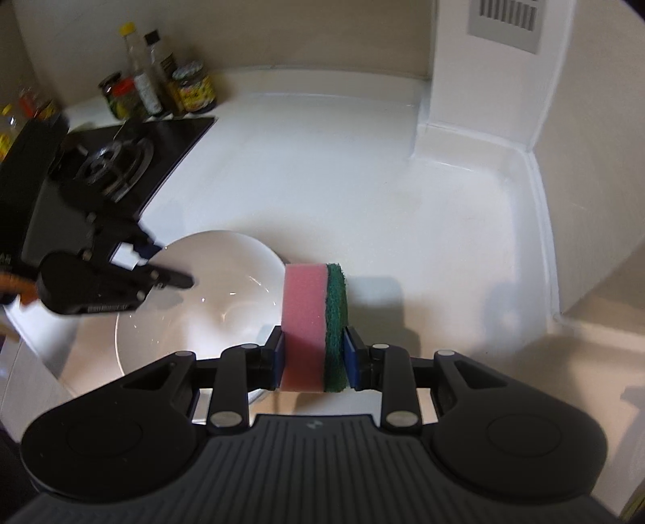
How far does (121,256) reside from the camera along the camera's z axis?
28.3 cm

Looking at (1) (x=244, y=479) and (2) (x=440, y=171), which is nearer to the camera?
(1) (x=244, y=479)

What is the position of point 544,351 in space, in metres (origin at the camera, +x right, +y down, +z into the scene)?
(0.215, 0.080, 0.181)

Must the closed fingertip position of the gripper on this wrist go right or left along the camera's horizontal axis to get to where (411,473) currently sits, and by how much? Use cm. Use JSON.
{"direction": "right", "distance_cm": 1.9}

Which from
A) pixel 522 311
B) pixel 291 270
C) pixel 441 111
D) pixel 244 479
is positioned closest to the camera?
pixel 244 479

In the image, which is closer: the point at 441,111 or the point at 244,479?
the point at 244,479

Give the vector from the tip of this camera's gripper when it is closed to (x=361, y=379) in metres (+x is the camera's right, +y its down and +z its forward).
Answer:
(0.017, 0.008, -0.027)

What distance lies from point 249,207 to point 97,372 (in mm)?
255

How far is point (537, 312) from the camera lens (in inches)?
7.94

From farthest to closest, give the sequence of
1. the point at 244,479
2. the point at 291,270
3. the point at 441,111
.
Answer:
the point at 441,111
the point at 291,270
the point at 244,479

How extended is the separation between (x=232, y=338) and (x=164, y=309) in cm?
7.5

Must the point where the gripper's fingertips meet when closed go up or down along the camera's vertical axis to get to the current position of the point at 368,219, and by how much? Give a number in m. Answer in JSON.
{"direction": "up", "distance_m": 0.085}

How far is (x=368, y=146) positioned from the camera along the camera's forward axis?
0.326 metres

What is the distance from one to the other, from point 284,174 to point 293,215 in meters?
0.069

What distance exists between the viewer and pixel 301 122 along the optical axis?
371 millimetres

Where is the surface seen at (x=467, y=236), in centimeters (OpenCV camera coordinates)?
(15.5, -3.2, 24.8)

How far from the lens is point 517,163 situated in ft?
0.883

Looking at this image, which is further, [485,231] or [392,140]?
[392,140]

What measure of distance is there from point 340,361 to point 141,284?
18.8 cm

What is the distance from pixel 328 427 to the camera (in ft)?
0.193

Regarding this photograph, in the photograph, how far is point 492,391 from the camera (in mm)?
62

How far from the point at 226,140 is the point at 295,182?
165mm

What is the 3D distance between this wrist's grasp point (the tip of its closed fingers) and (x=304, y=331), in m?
0.012

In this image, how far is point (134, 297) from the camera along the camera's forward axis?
0.203 metres

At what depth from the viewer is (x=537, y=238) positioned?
23.5 cm

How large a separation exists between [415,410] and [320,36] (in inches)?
19.04

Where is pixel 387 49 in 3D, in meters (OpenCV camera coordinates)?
(0.111, -0.342, 0.315)
